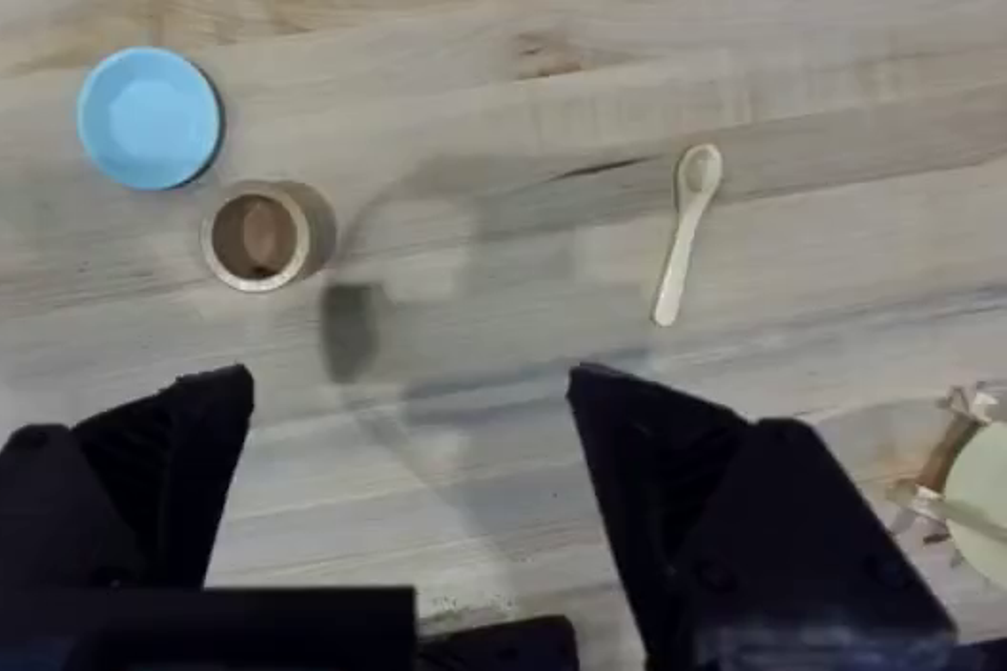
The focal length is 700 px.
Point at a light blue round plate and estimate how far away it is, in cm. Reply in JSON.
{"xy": [149, 117], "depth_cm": 40.2}
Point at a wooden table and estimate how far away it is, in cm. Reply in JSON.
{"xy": [552, 498], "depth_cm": 44.2}
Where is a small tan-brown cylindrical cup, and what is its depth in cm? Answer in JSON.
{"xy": [256, 237], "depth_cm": 38.3}
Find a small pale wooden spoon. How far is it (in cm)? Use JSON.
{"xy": [683, 206], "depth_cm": 42.1}
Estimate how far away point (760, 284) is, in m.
0.432
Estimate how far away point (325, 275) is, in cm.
42.1
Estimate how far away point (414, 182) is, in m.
0.416
